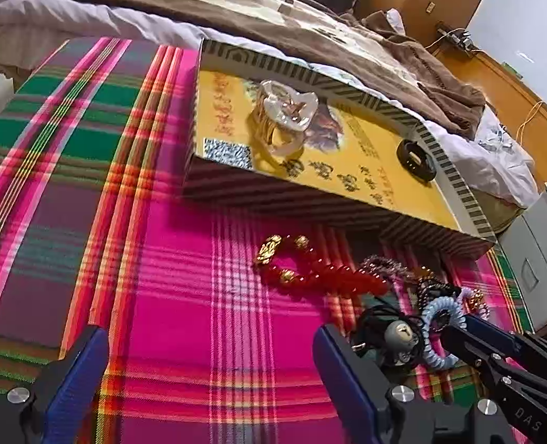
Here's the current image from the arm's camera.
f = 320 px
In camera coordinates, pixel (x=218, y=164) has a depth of 17.9 cm.
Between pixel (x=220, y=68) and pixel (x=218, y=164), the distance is 22.2 cm.
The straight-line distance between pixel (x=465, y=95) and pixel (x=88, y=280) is 161.1 cm.
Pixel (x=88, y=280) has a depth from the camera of 13.8 cm.
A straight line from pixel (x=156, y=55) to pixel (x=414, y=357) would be 38.4 cm long.
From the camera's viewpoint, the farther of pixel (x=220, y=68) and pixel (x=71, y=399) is pixel (x=220, y=68).
